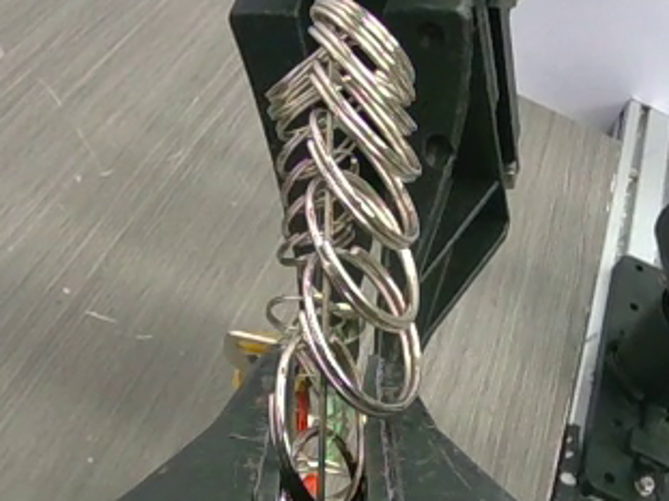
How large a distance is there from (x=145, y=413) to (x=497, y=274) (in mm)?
257

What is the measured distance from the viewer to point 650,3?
69.6 cm

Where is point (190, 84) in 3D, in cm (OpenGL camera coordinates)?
(-10.3, 11.8, -60.8)

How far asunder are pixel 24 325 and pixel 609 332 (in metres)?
0.35

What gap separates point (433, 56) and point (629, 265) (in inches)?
16.25

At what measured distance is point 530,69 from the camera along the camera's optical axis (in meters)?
0.77

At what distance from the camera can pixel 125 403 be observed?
0.43 m

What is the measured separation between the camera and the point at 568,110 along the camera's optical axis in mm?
785

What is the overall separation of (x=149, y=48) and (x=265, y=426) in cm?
55.9

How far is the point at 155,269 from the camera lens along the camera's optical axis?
492 millimetres

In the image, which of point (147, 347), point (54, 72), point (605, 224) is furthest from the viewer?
point (605, 224)

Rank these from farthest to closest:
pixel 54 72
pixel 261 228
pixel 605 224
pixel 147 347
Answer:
1. pixel 605 224
2. pixel 54 72
3. pixel 261 228
4. pixel 147 347

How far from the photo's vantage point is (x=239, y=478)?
3.48 inches

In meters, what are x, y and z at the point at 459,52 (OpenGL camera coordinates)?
(0.033, 0.052, -0.223)

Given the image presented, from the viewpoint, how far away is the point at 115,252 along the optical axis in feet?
1.62

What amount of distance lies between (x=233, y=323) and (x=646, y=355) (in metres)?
0.24

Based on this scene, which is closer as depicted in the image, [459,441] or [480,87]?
[480,87]

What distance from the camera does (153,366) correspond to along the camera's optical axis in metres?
0.45

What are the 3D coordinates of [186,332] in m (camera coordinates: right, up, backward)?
(-0.083, -0.046, -0.469)

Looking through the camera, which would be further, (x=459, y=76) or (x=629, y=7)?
(x=629, y=7)

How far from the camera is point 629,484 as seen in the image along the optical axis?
47.0 centimetres

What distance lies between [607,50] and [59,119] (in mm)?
464

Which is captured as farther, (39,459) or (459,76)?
(39,459)
